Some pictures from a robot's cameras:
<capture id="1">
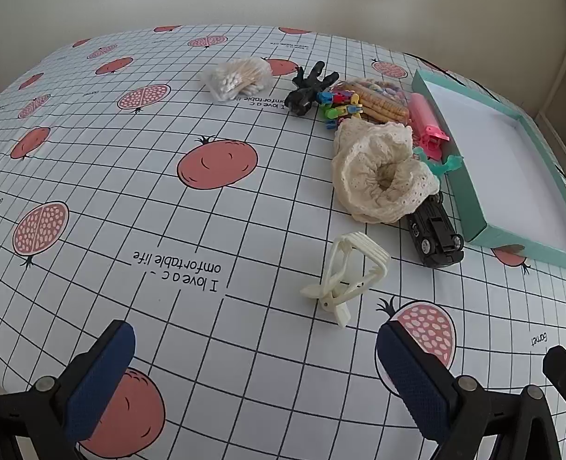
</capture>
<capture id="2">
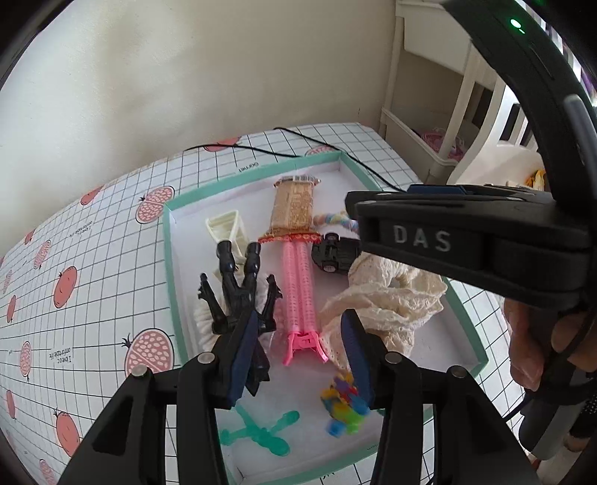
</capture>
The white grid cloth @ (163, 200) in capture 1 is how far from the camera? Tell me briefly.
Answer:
Maybe 21.6 centimetres.
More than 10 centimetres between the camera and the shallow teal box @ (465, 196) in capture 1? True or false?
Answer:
true
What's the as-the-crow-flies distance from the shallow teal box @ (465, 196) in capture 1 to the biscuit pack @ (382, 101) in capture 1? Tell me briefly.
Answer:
13.5 centimetres
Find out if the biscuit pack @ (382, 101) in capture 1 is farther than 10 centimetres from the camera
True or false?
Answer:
true
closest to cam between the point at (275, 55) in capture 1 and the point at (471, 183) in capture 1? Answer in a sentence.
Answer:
It's the point at (471, 183) in capture 1.
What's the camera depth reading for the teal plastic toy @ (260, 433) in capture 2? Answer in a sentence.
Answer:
Its depth is about 13.9 centimetres.
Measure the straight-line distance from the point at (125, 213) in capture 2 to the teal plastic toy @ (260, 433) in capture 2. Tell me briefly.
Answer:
33.5 centimetres or so.
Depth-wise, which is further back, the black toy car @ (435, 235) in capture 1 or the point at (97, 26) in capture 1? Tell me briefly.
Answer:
The point at (97, 26) in capture 1, by depth.
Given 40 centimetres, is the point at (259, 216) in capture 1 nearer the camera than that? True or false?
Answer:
true
